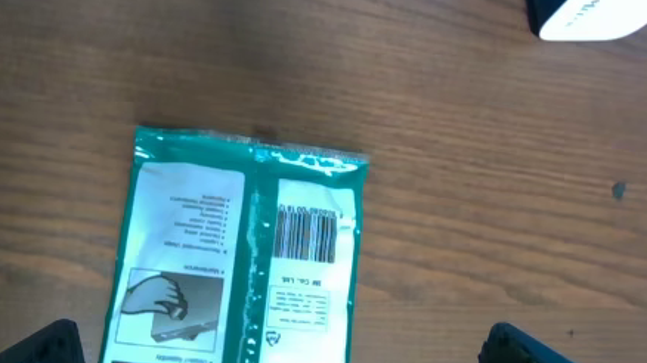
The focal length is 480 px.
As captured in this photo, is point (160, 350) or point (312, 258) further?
point (312, 258)

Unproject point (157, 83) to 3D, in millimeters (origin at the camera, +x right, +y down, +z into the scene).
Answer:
(-102, -60, 287)

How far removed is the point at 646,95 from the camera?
0.391 m

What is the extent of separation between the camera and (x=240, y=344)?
0.253 metres

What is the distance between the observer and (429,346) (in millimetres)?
302

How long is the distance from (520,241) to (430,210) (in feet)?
0.223

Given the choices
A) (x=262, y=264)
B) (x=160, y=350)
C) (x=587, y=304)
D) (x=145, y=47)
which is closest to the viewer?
(x=160, y=350)

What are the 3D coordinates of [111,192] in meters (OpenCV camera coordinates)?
(-0.122, 0.006, 0.267)

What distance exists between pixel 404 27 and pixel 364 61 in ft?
0.139

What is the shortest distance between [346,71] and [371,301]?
0.150 metres

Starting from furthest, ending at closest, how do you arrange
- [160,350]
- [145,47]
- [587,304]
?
[587,304], [145,47], [160,350]

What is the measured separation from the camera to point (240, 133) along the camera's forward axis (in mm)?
295

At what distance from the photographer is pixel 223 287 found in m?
0.257

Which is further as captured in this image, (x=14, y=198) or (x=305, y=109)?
(x=305, y=109)

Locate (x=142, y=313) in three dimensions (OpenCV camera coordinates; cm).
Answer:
(-9.5, 6.9, 24.3)

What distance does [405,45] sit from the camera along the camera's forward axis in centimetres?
34.1

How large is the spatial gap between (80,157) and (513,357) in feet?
0.833

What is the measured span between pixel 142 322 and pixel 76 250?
0.058 meters

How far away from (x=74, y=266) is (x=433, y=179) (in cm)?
22.7

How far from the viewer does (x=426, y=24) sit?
0.349m

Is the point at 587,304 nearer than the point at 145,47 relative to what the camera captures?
No

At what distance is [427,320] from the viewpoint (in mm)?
305

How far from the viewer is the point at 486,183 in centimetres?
33.6
